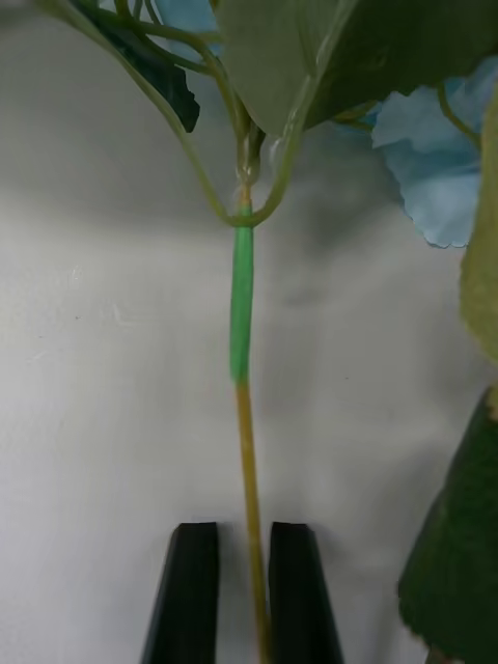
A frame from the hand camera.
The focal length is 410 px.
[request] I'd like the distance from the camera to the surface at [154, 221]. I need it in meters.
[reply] 0.117 m
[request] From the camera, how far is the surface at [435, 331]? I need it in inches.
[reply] 4.5 in
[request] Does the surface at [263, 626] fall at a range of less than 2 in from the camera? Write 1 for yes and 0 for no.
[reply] 0
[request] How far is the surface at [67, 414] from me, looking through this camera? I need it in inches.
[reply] 4.3 in
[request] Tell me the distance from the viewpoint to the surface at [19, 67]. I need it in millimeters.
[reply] 122 mm
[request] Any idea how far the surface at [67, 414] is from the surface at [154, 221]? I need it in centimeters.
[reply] 5.9 cm
